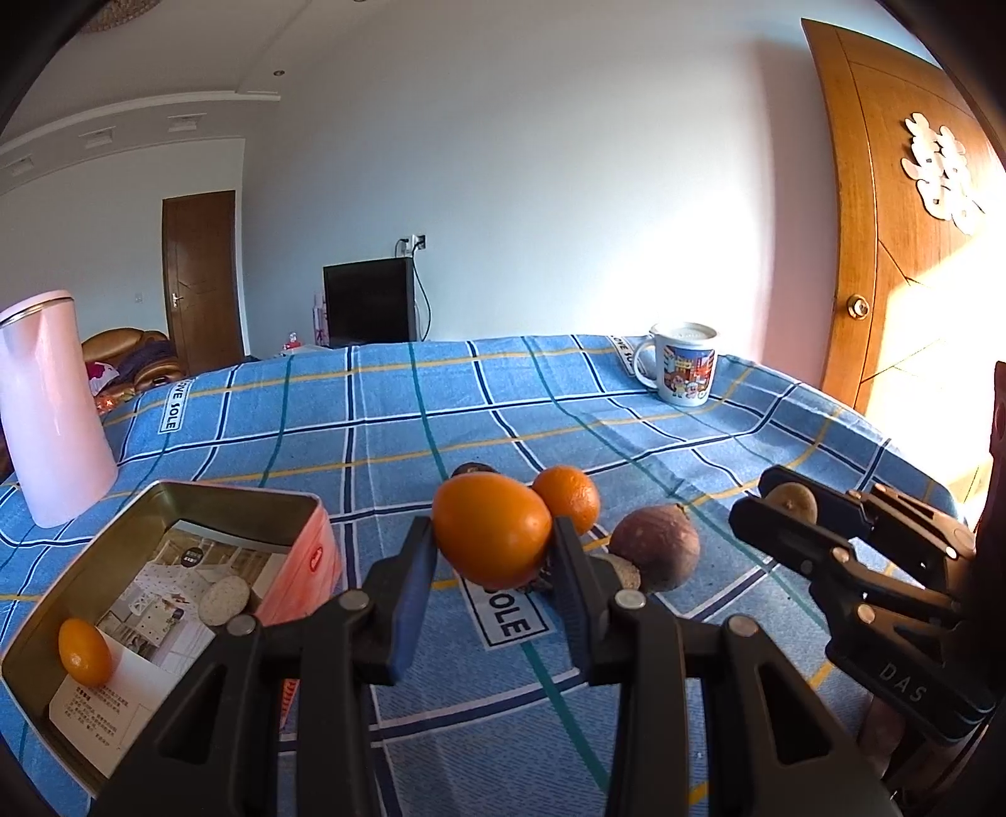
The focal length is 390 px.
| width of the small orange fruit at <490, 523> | 3.5 cm |
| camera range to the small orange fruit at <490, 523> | 10.5 cm |
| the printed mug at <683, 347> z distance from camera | 42.5 cm |
